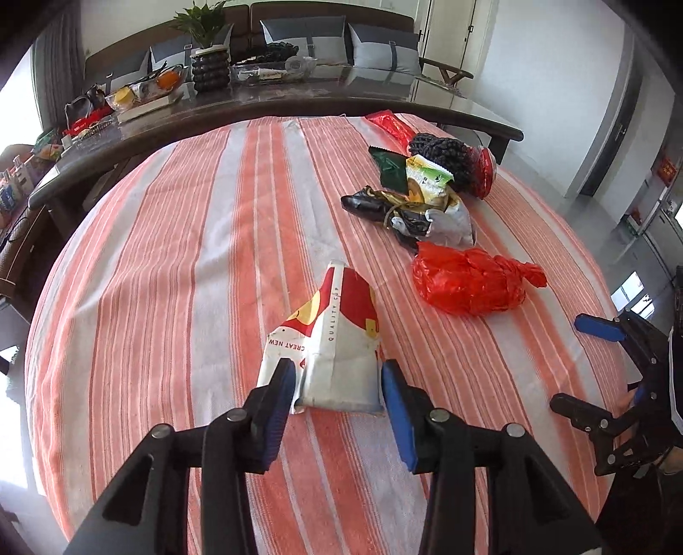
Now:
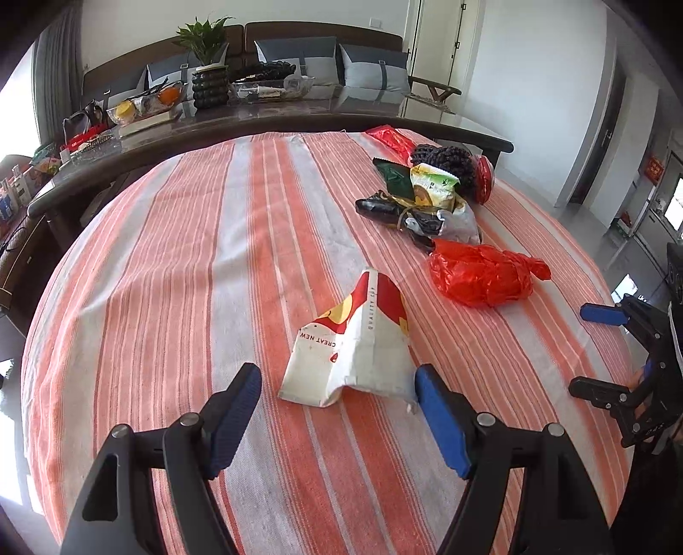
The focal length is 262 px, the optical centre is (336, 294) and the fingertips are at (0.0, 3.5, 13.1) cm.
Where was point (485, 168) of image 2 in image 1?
[487, 161]
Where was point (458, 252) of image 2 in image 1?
[442, 258]
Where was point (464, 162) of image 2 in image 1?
[460, 156]
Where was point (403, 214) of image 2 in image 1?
[389, 213]
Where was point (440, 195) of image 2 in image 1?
[432, 191]
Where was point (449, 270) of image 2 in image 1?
[430, 278]
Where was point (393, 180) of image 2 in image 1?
[388, 171]
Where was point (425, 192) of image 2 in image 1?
[417, 187]
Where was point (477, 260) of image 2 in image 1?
[463, 267]
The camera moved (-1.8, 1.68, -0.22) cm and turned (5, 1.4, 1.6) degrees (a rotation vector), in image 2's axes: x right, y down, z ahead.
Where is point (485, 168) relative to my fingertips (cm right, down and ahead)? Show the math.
Same point in image 1: (487, 161)
Lens distortion: large, but it has little effect on this depth
Without the rotation = (487, 161) rotated by (-5, -1.4, -1.6) degrees = (470, 186)
Disparity in y = 186 - 168 = 18 px
Pixels from centre = 186 - 294 = -108 px
Depth = (focal length * move down - pixels from centre * move ahead) / disparity = (262 * 1.68 - (-108) * (-0.22)) / 18 = (440.16 - 23.76) / 18 = 416.4 / 18 = 23.1 cm
Right of the camera ~ 16.4 cm
Down from the camera ~ -13.9 cm
Offset = (right, down, depth) - fingertips = (16.4, -13.9, 23.1) - (0.0, 3.5, 13.1) = (16.4, -17.4, 10.0) cm
Would the fingertips close on that exact spot? no
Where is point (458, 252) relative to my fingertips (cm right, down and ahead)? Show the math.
Same point in image 1: (442, 258)
Lens distortion: small
Without the rotation = (442, 258) rotated by (-5, -1.4, -1.6) degrees = (433, 279)
Disparity in y = 279 - 252 = 27 px
Pixels from centre = 279 - 294 = -15 px
Depth = (focal length * move down - pixels from centre * move ahead) / disparity = (262 * 1.68 - (-15) * (-0.22)) / 27 = (440.16 - 3.3) / 27 = 436.86 / 27 = 16.2 cm
Right of the camera ~ 8.2 cm
Down from the camera ~ -2.9 cm
Offset = (right, down, depth) - fingertips = (8.2, -2.9, 16.2) - (0.0, 3.5, 13.1) = (8.2, -6.4, 3.1) cm
Would the fingertips close on that exact spot? no
